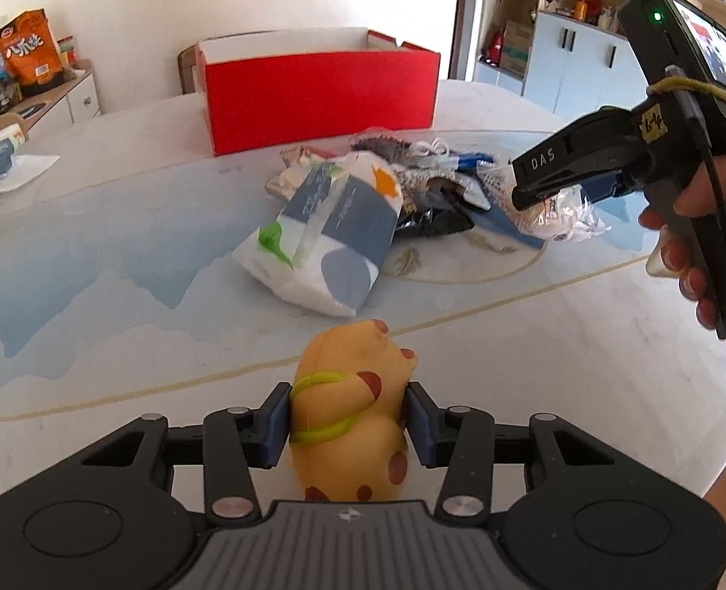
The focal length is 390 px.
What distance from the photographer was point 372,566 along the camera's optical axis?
0.05 metres

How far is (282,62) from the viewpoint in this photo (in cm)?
34.7

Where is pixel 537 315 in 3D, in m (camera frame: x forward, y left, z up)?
(0.252, -0.120, -0.014)

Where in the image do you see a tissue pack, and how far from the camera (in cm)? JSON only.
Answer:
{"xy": [321, 232], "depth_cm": 22.1}

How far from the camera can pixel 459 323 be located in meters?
0.24

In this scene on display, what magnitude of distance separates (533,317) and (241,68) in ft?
1.15

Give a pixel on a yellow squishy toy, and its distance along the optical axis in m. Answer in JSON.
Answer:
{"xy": [352, 410], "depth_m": 0.121}

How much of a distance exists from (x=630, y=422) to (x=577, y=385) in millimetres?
45

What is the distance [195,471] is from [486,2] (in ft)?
11.41

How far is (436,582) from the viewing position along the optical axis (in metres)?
0.04

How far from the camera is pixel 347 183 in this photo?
23.3cm

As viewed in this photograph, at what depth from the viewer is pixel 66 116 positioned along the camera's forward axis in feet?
2.25

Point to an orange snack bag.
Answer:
[27,51]

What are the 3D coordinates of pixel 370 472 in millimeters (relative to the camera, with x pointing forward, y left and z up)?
(115, -3, -56)

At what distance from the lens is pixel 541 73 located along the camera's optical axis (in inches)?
85.73

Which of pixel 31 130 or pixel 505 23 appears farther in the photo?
pixel 505 23

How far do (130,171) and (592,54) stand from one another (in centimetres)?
250.6

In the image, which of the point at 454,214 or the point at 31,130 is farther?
the point at 31,130

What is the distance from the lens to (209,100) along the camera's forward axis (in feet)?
1.13

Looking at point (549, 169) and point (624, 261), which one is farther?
point (624, 261)
